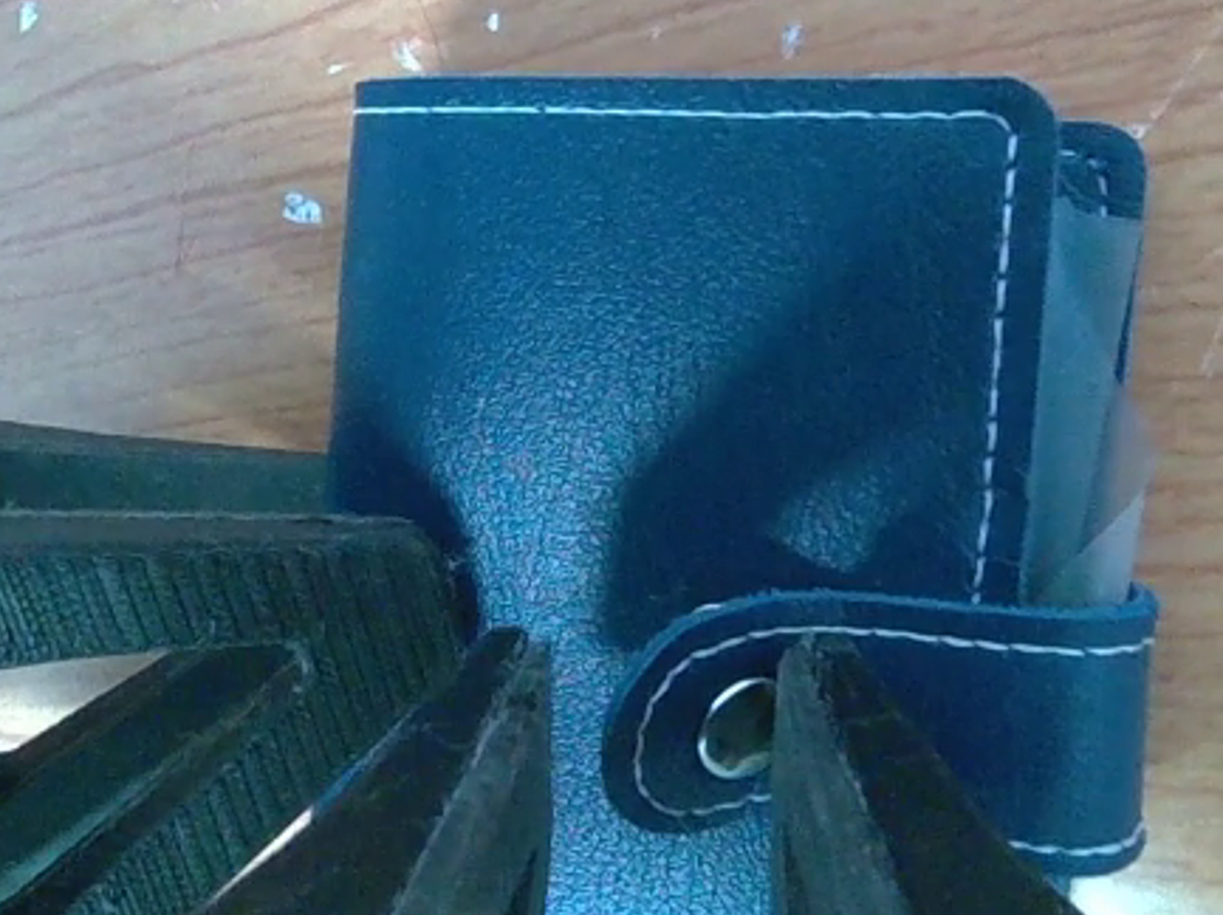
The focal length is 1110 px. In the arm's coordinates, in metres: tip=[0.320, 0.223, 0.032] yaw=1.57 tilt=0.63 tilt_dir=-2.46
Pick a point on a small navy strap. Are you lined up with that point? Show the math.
Small navy strap: pixel (1032, 696)
Going straight down, the gripper lands at: (674, 679)
Error right in the picture ~ 0.029 m
Error up in the picture ~ 0.001 m
Picture right, in the arm's axes = (cos(yaw), sin(yaw)) = (cos(1.57), sin(1.57)) = (0.001, 1.000)
Picture up, in the arm's axes = (-sin(yaw), cos(yaw)) = (-1.000, 0.001)
Move = error right * picture right + error up * picture up = 0.029 * (0.001, 1.000) + 0.001 * (-1.000, 0.001) = (-0.001, 0.029) m
New position = tip + move = (0.320, 0.223) + (-0.001, 0.029) = (0.319, 0.252) m
Length of the move = sqrt((-0.001)**2 + 0.029**2) = 0.029 m
Lined up (within 0.02 m)? 0.029 >= 0.02, so no
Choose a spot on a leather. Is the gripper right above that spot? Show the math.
Leather: pixel (693, 351)
Going straight down, the gripper lands at: (674, 679)
Error right in the picture ~ 0.000 m
Error up in the picture ~ 0.028 m
Picture right, in the arm's axes = (cos(yaw), sin(yaw)) = (cos(1.57), sin(1.57)) = (0.001, 1.000)
Picture up, in the arm's axes = (-sin(yaw), cos(yaw)) = (-1.000, 0.001)
Move = error right * picture right + error up * picture up = 0.000 * (0.001, 1.000) + 0.028 * (-1.000, 0.001) = (-0.028, 0.000) m
New position = tip + move = (0.320, 0.223) + (-0.028, 0.000) = (0.292, 0.223) m
Length of the move = sqrt((-0.028)**2 + 0.000**2) = 0.028 m
Lined up (within 0.02 m)? 0.028 >= 0.02, so no
